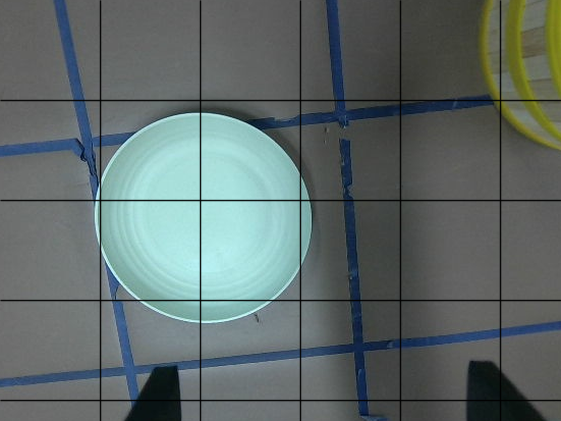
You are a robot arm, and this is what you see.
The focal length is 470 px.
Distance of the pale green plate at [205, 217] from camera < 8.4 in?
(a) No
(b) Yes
a

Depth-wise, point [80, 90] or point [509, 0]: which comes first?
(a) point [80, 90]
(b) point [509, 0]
b

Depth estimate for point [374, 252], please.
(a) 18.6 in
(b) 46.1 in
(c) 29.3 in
a

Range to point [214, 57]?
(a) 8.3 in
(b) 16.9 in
b

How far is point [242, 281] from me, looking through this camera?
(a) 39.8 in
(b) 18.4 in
b

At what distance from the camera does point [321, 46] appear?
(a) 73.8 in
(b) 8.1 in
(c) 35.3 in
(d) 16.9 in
d

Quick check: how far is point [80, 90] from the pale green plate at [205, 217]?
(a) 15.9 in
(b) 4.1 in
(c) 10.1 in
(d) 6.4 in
d

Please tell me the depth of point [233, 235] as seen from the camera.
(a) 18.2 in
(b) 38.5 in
a

